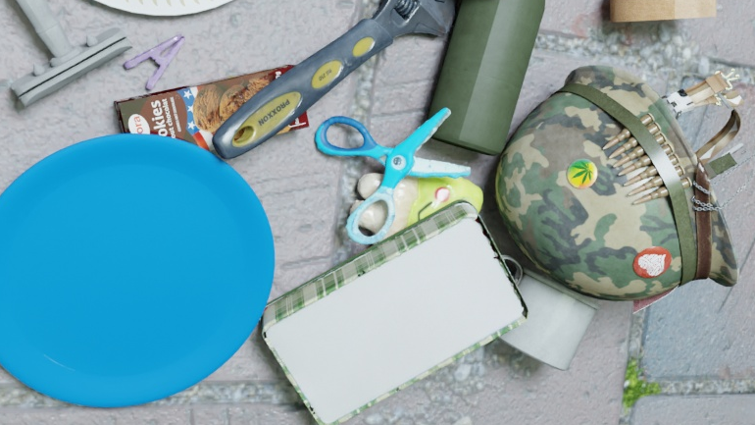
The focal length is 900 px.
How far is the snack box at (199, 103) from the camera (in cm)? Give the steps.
Endpoints: (114, 105), (291, 68)
True size ≈ 14.2 cm
Apparent size = √((291 - 114)² + (105 - 68)²) = 181 px
Distance = focal length × true size / apparent size = 900 × 14.2 / 181 = 70.6 cm
